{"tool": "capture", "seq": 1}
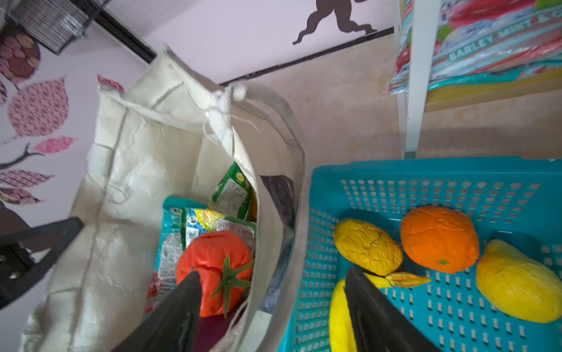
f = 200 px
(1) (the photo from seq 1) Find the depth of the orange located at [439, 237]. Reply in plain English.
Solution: About 8.0 inches from the camera.
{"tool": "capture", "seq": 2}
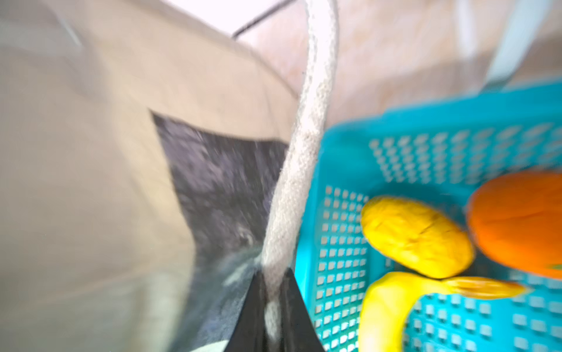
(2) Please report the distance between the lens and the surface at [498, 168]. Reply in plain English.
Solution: It's about 5.8 inches away.
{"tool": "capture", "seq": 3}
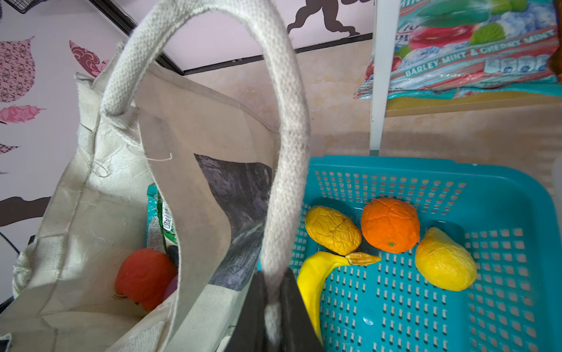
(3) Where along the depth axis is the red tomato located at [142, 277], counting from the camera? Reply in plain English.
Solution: That's 11.1 inches.
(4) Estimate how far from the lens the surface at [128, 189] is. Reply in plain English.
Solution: 11.6 inches from the camera.
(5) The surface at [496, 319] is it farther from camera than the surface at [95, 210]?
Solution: No
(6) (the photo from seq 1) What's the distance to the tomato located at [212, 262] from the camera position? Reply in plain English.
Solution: Its depth is about 7.8 inches.
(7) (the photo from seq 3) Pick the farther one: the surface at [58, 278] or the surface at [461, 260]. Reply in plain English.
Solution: The surface at [58, 278] is more distant.
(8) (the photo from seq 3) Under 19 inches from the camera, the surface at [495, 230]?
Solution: Yes
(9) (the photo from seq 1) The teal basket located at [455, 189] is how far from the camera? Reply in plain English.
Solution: Maybe 7.9 inches.
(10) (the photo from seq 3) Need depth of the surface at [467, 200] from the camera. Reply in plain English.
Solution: It's about 8.8 inches away.
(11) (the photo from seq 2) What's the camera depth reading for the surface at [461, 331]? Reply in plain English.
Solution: Maybe 6.7 inches.
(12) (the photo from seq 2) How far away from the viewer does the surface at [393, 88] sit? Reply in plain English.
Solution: It's about 9.9 inches away.
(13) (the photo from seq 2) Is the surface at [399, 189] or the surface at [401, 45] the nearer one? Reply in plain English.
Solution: The surface at [399, 189] is nearer the lens.
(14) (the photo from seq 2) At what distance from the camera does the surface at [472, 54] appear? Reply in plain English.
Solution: It's 8.1 inches away.
